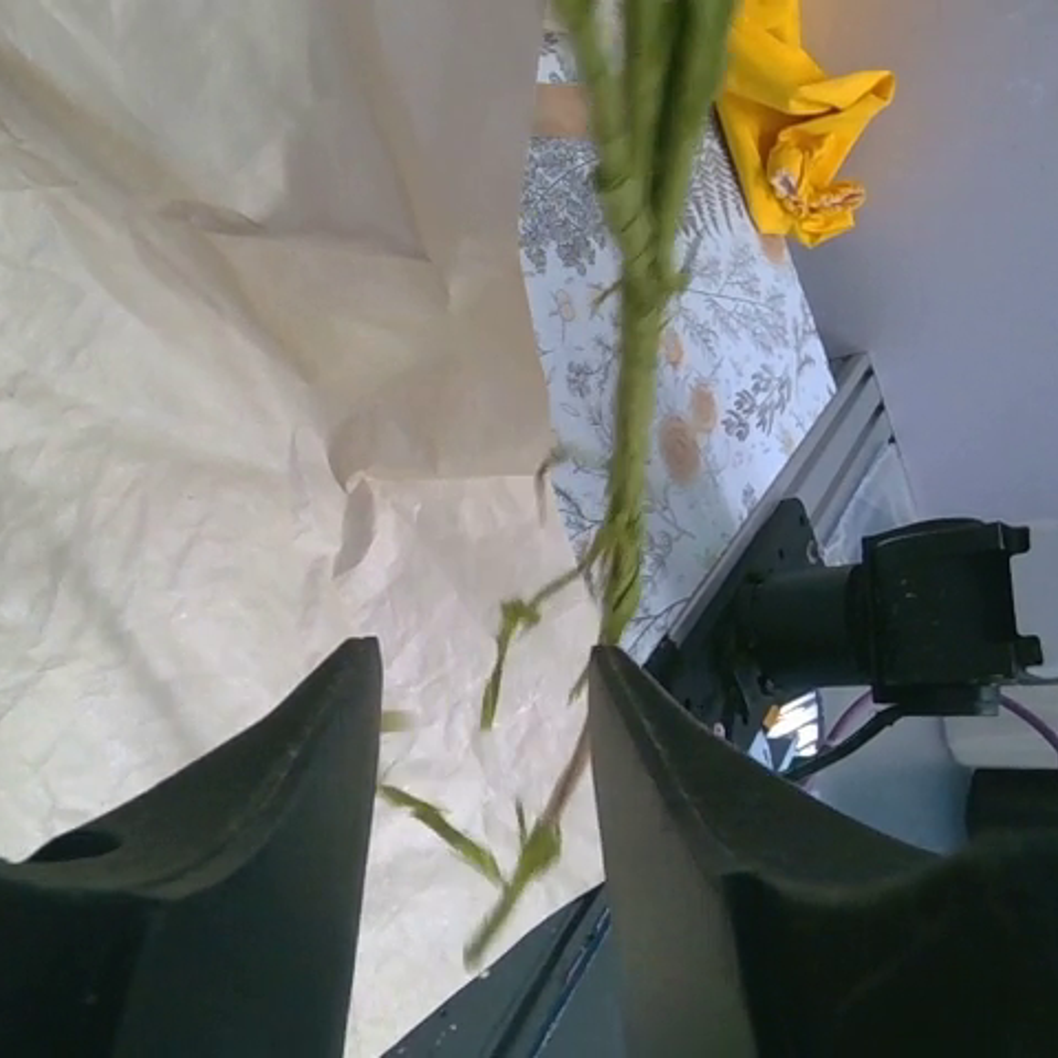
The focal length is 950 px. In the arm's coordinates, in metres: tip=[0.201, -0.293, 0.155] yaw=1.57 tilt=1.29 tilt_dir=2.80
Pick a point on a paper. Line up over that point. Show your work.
Paper: pixel (144, 450)
Where the gripper would land: (68, 708)
Gap right in the picture ≈ 0.011 m
Gap up in the picture ≈ 0.072 m
Picture right, in the arm's axes = (cos(yaw), sin(yaw)) = (cos(1.57), sin(1.57)) = (0.001, 1.000)
Picture up, in the arm's axes = (-sin(yaw), cos(yaw)) = (-1.000, 0.001)
Move = gap right · picture right + gap up · picture up = 0.011 · (0.001, 1.000) + 0.072 · (-1.000, 0.001) = (-0.072, 0.011) m
Target = tip + move = (0.201, -0.293) + (-0.072, 0.011) = (0.129, -0.282) m
Distance to move = √((-0.072)² + 0.011²) = 0.073 m
Lined up before the move (within 0.02 m)? 0.073 ≥ 0.02, so no
